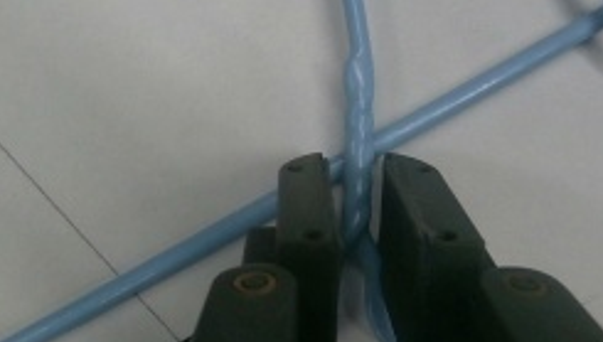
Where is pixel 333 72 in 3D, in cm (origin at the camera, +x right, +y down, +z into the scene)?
(0.7, -2.1, 11.3)

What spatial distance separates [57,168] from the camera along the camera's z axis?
11.4 centimetres

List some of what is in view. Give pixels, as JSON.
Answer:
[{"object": "blue wire hanger", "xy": [355, 89]}]

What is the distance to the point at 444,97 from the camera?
110mm

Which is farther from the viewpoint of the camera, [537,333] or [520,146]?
[520,146]

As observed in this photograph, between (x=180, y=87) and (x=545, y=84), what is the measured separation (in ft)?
0.250

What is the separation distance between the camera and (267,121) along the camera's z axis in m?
0.113

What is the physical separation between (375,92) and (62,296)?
0.078 metres

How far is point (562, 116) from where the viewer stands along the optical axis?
0.110 m

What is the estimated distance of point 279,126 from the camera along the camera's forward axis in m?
0.113

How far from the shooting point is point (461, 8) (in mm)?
112

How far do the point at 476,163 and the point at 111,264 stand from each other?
0.079m

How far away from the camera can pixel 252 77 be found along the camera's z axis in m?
0.113

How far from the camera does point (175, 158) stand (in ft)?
0.371

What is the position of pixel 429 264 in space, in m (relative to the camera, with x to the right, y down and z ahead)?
(0.016, 0.012, 0.066)

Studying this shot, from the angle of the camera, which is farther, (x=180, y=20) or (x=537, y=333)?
(x=180, y=20)

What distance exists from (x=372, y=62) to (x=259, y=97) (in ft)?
0.081
